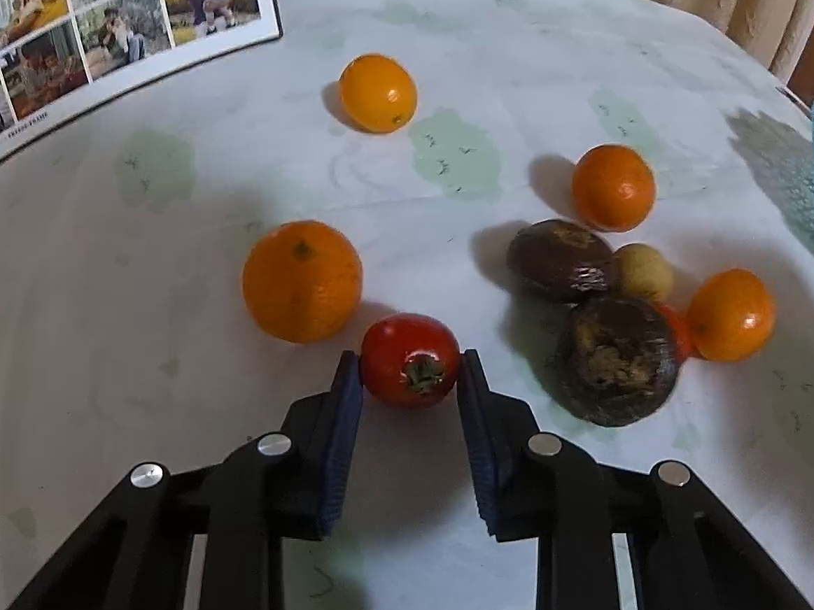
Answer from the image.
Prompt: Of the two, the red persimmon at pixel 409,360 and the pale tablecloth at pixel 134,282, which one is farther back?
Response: The pale tablecloth is the more distant one.

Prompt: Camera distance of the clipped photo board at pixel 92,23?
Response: Maybe 20.0 cm.

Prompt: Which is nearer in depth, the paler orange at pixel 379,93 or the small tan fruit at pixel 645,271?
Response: The closer one is the small tan fruit.

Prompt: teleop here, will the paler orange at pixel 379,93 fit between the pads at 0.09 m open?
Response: Yes.

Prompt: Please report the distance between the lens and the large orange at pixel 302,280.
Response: It's roughly 12.3 cm from the lens.

